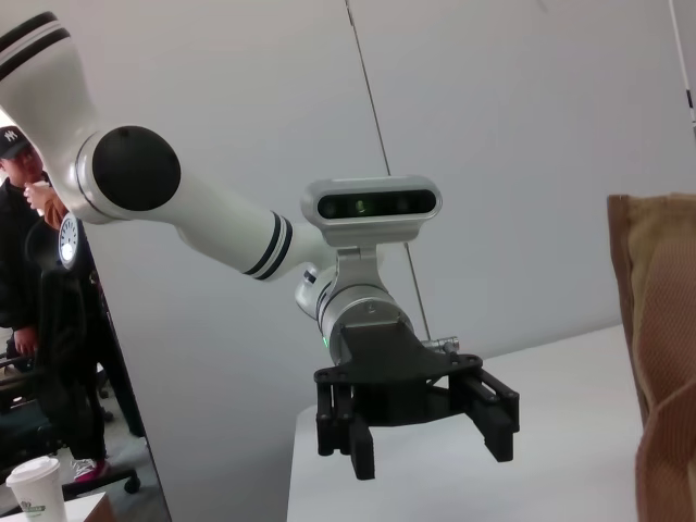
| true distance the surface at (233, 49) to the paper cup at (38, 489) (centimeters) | 61.6 |
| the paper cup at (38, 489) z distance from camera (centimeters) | 86.0 |
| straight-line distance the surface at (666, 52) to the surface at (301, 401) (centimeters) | 65.3 |
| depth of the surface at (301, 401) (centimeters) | 86.2 |
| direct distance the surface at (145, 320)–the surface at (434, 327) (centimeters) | 37.3 |
